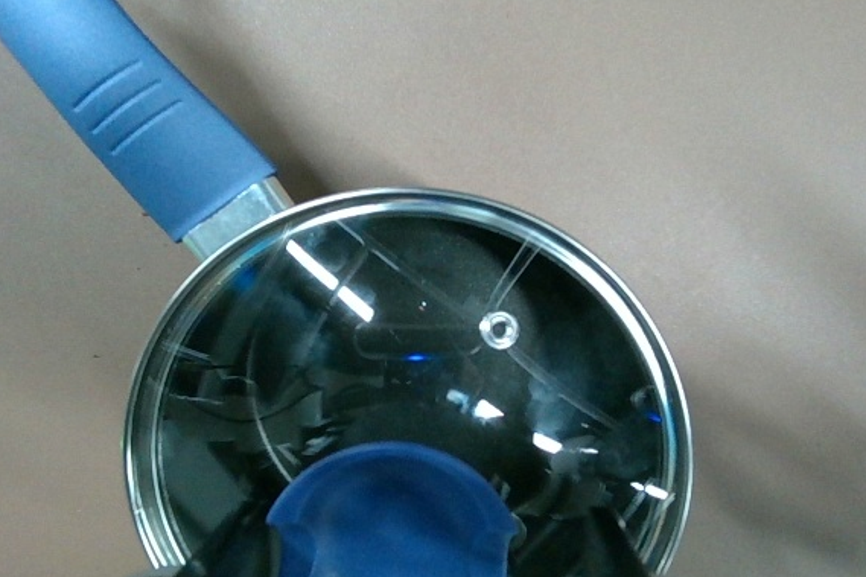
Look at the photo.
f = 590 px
With x growing to the right, is centre_x minus the long blue handle's x less than zero? Return JSON.
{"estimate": "no"}
Because of the long blue handle, which side of the frame is the safe lane, right or left? Return JSON.
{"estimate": "right"}
Scanning the photo from top to bottom, which of the lid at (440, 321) or the long blue handle would you reach last? Return JSON.
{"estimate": "the lid"}
